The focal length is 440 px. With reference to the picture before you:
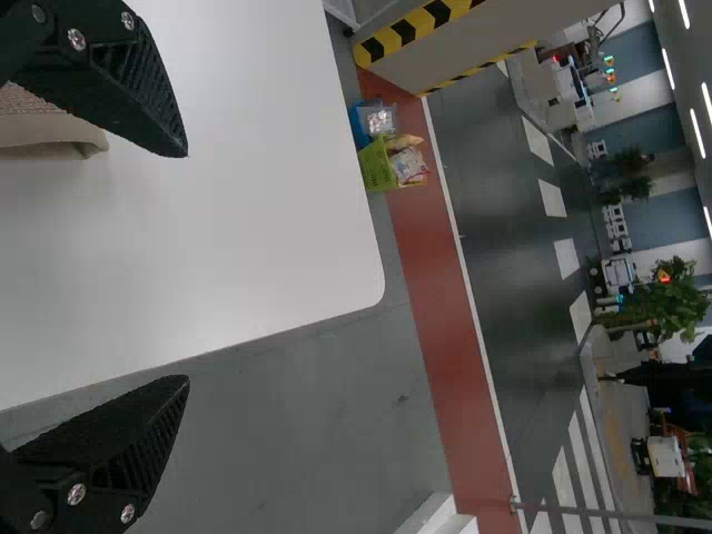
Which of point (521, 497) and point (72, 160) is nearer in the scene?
point (72, 160)

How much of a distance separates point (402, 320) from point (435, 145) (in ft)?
5.025

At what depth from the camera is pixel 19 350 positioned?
227mm

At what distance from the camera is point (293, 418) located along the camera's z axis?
1502 millimetres

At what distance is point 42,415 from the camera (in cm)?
93.7

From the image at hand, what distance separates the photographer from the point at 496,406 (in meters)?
3.118

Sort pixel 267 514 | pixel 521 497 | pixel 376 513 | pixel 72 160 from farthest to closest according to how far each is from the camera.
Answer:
pixel 521 497, pixel 376 513, pixel 267 514, pixel 72 160

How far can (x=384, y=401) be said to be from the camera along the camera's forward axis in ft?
6.497

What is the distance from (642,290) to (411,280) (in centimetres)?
776.9

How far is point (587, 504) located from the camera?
180.75 inches

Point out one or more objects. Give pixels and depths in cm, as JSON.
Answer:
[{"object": "towel", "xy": [43, 132], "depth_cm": 25.1}]

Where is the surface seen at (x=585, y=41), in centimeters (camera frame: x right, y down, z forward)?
(465.9, -463.4, 900.1)

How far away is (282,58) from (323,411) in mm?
1399

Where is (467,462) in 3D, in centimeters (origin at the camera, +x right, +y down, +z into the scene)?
(62.9, 116.9, 256.8)

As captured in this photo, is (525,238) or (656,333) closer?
(525,238)

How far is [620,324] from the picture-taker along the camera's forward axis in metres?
7.631

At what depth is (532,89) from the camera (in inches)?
248.59

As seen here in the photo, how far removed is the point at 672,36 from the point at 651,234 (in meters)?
5.889
